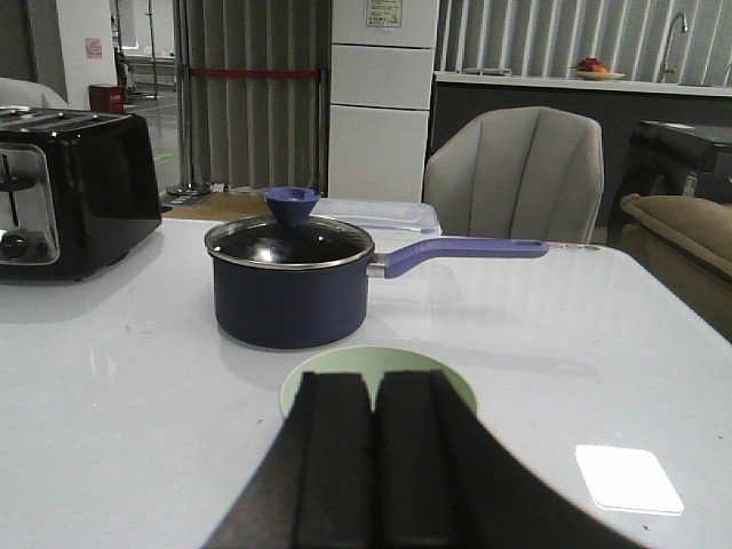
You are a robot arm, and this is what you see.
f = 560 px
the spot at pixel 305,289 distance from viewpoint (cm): 51.9
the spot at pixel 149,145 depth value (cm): 81.1
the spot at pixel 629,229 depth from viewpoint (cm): 170.7
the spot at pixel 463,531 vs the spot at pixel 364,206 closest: spot at pixel 463,531
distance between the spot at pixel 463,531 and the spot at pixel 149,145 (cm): 82.8
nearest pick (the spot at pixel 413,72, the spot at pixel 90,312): spot at pixel 90,312
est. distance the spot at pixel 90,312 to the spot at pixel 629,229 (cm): 156.0
